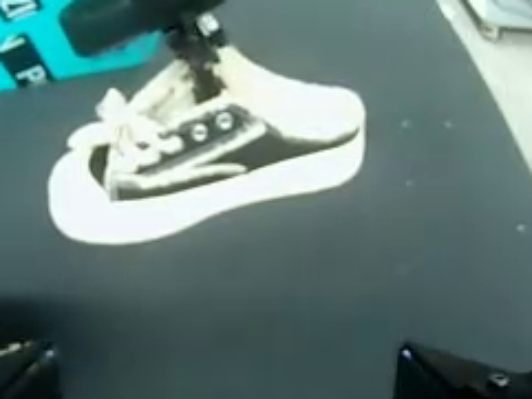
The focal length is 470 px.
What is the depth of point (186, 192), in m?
0.347
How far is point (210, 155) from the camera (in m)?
0.322
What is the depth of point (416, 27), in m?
0.510
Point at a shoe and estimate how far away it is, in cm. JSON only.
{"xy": [164, 159], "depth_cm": 32.2}
